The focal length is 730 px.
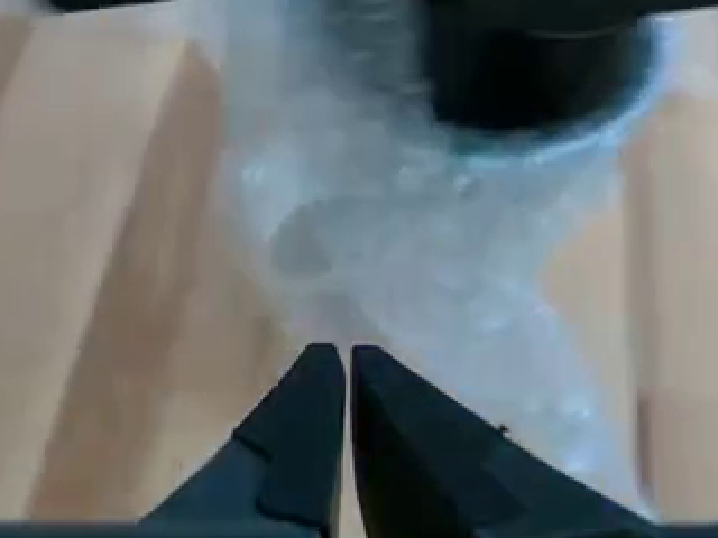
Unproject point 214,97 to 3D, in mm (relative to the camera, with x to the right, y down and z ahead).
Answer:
(-59, -69, 289)

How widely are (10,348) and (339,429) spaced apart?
0.193m

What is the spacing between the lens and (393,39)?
0.152m

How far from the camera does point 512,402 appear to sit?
0.238 m

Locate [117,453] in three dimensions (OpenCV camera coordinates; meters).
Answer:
(-0.075, 0.058, 0.220)

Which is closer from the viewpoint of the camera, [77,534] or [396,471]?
[77,534]

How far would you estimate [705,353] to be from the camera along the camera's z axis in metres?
0.252

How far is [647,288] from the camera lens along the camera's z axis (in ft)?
0.859

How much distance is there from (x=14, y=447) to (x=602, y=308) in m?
0.198

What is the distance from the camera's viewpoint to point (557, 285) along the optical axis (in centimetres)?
26.0

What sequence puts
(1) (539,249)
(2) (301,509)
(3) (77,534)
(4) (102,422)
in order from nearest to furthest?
(3) (77,534), (2) (301,509), (4) (102,422), (1) (539,249)

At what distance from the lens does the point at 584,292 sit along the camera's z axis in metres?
0.259

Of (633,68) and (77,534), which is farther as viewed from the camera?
(633,68)

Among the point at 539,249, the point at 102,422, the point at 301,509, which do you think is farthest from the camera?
the point at 539,249

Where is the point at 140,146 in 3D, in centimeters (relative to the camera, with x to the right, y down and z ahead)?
(-8.5, -4.7, 27.4)

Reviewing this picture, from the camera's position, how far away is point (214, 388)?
23.2 centimetres

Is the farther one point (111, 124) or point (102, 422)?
point (111, 124)

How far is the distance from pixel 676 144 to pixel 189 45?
0.653ft

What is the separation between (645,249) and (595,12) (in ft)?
0.598

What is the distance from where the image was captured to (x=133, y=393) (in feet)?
0.751

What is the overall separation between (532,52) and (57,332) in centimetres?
17.3

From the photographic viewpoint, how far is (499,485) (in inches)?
2.61

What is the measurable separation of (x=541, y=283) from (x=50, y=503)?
176 millimetres
